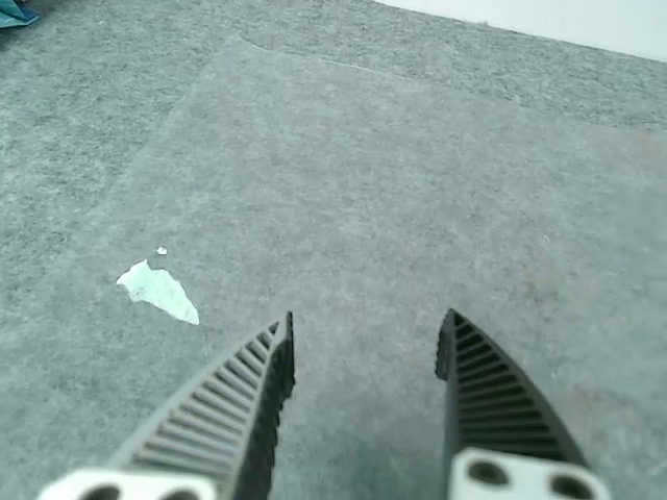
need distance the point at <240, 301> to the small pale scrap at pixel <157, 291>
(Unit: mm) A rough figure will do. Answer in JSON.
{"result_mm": 39}
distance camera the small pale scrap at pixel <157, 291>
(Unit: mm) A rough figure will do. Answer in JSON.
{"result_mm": 221}
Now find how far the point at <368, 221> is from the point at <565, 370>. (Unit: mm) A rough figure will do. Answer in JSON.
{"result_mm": 119}
